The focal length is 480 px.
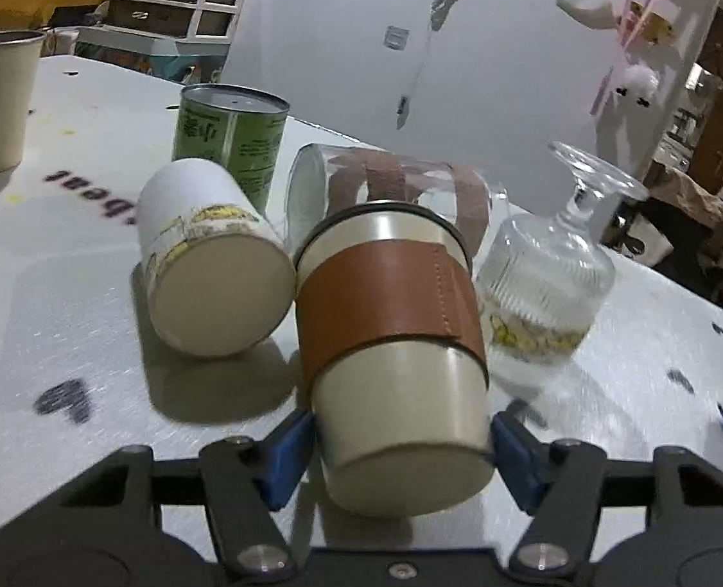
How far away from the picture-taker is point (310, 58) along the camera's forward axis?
1121 mm

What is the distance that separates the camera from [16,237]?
23.0 centimetres

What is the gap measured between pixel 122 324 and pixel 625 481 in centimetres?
20.6

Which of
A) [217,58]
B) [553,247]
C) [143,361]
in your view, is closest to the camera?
[143,361]

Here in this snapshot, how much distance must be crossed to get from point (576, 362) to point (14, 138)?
0.44 metres

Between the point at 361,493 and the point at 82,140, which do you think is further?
the point at 82,140

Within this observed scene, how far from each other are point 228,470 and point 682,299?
1.746 feet

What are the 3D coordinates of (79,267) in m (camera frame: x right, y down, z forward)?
(-0.153, -0.014, 0.226)

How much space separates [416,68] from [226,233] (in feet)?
3.38

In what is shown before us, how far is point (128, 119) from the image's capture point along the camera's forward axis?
0.44 meters

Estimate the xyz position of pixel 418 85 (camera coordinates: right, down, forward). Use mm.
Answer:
(128, -498, 1063)

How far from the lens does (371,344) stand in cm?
12.6

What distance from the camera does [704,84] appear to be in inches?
87.87

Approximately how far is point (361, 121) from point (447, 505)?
3.717 feet

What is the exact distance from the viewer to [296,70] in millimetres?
1147

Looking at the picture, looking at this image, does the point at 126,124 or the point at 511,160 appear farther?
the point at 511,160

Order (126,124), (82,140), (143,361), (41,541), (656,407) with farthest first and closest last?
(126,124), (82,140), (656,407), (143,361), (41,541)

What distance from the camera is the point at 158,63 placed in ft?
3.17

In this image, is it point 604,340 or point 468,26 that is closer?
point 604,340

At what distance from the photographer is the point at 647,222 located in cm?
96.9

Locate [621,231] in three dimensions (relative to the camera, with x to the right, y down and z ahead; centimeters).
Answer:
(62.5, -15.3, 103.0)

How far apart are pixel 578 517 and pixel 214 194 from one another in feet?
0.59

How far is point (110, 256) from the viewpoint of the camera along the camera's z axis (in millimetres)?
242
